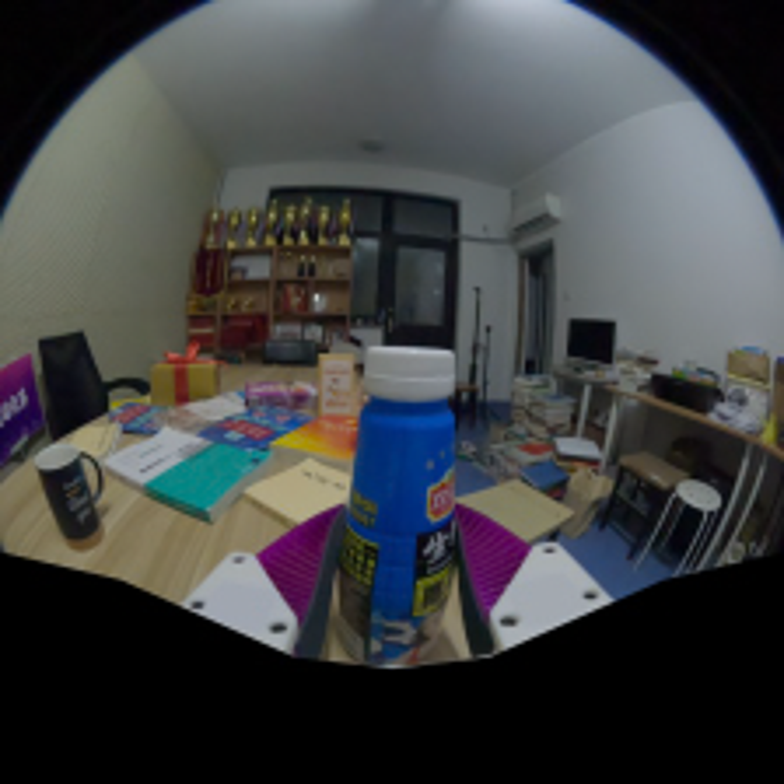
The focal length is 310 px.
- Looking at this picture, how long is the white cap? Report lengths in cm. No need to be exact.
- 3 cm
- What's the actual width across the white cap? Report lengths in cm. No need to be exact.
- 2 cm
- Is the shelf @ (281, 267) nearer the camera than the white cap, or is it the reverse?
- the white cap
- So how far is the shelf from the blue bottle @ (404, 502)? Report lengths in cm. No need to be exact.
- 337 cm
